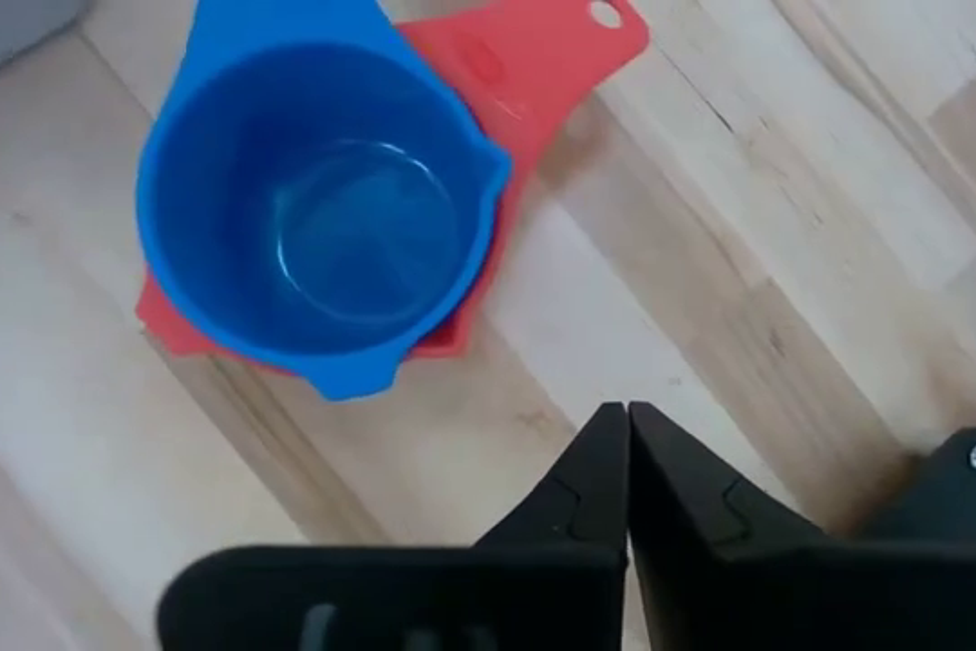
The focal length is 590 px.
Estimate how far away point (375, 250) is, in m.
0.181
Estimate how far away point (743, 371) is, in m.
0.205
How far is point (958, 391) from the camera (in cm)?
21.5
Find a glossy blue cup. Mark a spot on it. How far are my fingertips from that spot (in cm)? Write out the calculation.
Where the fingertips would meet: pixel (627, 430), depth ≈ 10.9 cm
Glossy blue cup: pixel (322, 179), depth ≈ 17.8 cm
Ahead = object depth - fingertip depth = 17.8 - 10.9 = 6.9 cm
Right of the fingertips ≈ -8.5 cm
Down from the fingertips ≈ -6.4 cm
Distance = √(ahead² + right² + down²) = √(6.9² + (-8.5)² + (-6.4)²) = 12.7 cm
